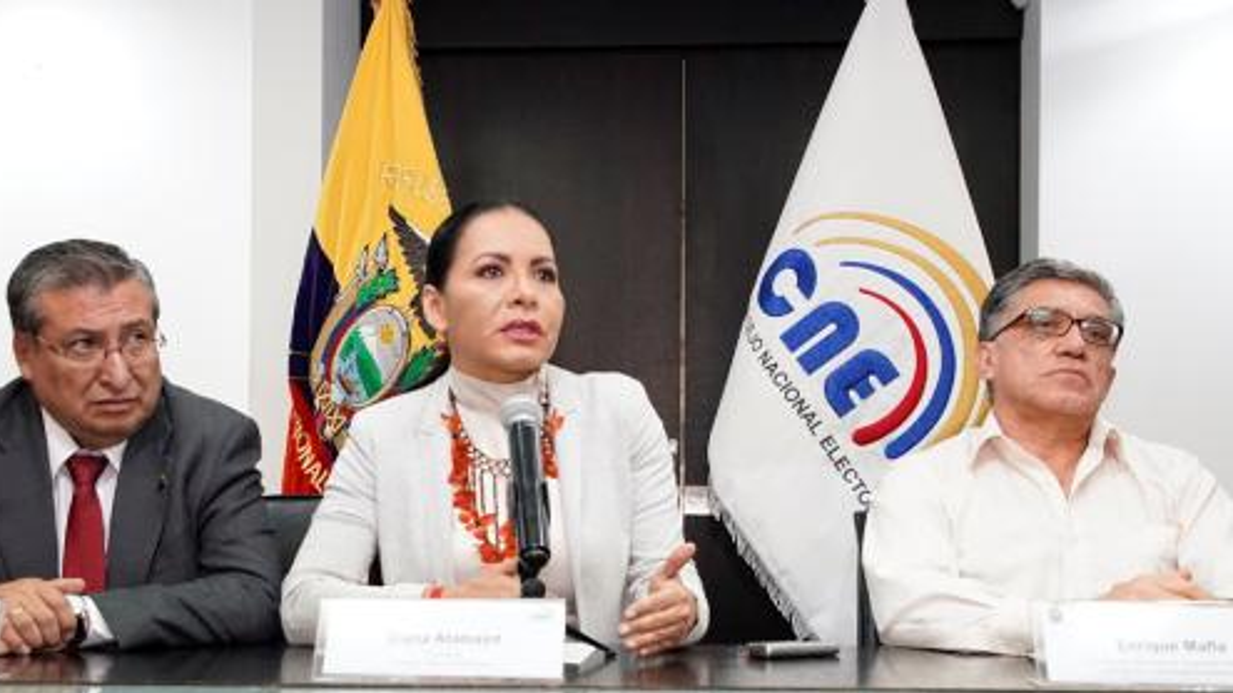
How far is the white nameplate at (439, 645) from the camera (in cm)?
172.9
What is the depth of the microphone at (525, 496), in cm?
183.5
